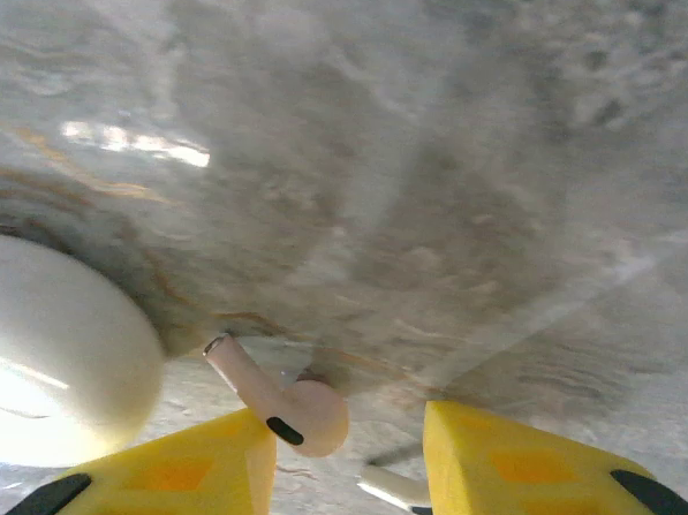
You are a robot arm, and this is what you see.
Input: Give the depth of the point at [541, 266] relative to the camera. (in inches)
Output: 2.7 in
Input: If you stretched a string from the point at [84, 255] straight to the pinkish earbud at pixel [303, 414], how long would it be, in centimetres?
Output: 4.8 cm
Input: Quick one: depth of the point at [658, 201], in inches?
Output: 2.4 in
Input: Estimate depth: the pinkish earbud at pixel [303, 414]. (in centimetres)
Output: 8.4 cm
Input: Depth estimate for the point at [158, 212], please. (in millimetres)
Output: 68 mm
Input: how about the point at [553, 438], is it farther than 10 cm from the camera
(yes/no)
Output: no
